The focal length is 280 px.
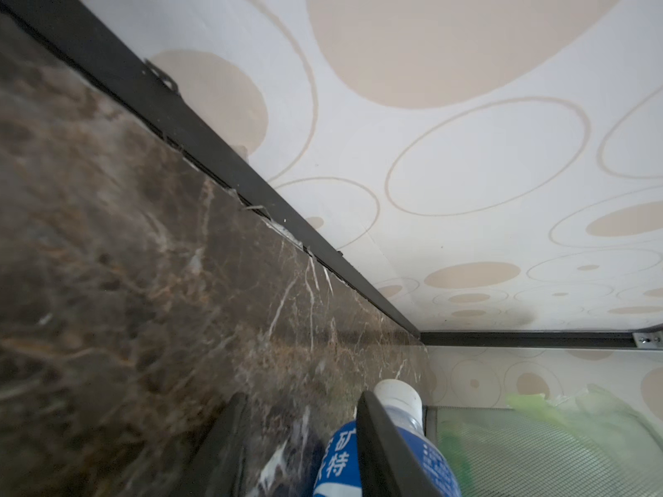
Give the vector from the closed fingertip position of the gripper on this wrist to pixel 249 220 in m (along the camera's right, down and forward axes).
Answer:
(-0.024, -0.062, 0.022)

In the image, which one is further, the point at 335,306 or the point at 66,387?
the point at 335,306

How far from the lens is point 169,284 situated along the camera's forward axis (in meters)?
0.076

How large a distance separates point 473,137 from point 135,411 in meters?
0.177

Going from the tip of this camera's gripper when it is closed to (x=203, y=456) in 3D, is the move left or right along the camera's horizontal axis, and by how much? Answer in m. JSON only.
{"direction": "left", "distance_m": 0.019}

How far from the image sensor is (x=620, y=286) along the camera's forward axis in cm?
38.1

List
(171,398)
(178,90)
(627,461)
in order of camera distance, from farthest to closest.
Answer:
(627,461), (178,90), (171,398)

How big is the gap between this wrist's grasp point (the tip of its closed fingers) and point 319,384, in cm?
6.7

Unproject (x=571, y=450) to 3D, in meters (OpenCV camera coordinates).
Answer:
(0.322, 0.256, 0.414)

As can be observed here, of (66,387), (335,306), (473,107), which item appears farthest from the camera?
(335,306)

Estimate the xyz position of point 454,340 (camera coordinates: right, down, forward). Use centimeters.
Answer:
(30.6, 21.8, 74.1)

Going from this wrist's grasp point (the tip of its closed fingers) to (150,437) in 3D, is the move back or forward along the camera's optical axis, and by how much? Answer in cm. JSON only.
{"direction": "back", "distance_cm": 2.7}

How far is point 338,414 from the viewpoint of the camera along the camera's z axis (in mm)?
176

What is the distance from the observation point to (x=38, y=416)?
0.047m

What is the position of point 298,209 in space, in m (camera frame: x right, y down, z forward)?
(-0.026, -0.026, 0.203)

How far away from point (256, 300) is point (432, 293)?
37.8cm

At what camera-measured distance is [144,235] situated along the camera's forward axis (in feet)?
0.233

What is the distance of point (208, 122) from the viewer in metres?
0.126

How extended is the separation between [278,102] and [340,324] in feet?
0.450

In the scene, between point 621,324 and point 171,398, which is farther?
point 621,324

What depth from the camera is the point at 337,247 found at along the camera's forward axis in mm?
263

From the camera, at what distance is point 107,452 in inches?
2.26

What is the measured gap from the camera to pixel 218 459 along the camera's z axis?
6.2 cm

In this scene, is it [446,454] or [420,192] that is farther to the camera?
[446,454]

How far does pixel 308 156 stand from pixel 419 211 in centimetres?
10.6

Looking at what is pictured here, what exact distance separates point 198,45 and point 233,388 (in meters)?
0.117

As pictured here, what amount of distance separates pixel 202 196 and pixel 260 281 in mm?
41
